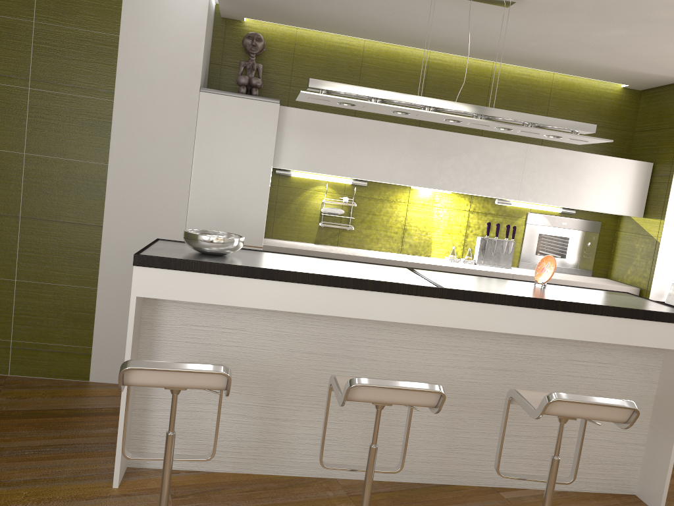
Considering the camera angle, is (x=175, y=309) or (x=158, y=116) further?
(x=158, y=116)

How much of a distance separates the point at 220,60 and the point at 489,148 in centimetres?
210

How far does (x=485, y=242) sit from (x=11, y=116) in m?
3.48

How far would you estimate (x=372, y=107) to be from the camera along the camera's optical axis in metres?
3.01

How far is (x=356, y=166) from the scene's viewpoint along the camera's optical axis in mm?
4236

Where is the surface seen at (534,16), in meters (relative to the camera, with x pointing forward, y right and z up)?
(3.34, 1.13, 1.35)

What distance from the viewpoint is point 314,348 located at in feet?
10.0

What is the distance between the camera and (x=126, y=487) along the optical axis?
280cm

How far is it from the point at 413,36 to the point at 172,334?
104 inches

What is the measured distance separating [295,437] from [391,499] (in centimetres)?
59

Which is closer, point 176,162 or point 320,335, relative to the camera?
point 320,335

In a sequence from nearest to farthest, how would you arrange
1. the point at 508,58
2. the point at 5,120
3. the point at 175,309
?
the point at 175,309
the point at 5,120
the point at 508,58

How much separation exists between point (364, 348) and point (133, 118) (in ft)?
7.13

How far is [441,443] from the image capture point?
10.6ft

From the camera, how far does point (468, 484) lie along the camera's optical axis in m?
3.28

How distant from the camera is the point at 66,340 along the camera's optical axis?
3975mm

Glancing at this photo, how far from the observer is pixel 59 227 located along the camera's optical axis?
3.87 meters

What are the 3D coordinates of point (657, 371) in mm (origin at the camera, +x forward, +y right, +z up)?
(3355, 1841, -679)

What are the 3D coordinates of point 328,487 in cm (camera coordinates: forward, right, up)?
(306, -4, -123)

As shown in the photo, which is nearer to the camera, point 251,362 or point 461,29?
point 251,362

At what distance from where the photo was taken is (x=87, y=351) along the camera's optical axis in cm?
400

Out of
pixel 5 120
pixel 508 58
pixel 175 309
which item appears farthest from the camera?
pixel 508 58

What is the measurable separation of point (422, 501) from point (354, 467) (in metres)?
0.60
